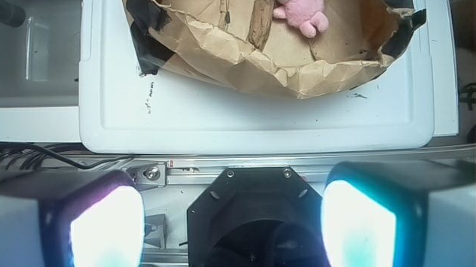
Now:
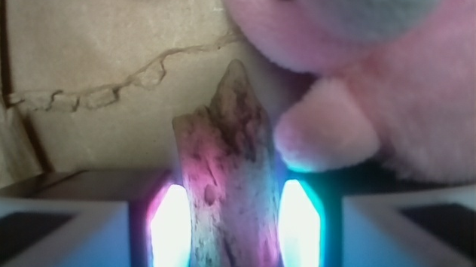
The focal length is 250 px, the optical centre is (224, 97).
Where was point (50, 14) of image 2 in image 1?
out of view
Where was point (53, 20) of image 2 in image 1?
out of view
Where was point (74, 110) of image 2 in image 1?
out of view
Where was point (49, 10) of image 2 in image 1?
out of view
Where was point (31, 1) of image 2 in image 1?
out of view
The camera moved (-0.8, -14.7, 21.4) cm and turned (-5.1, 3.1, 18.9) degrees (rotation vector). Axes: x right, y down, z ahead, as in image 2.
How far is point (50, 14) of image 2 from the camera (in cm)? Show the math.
Same point in image 1: out of view, so can't triangulate
Depth by eye ≈ 5.7 cm
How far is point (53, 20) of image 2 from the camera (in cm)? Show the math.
Same point in image 1: out of view, so can't triangulate
Depth by eye ≈ 5.7 cm
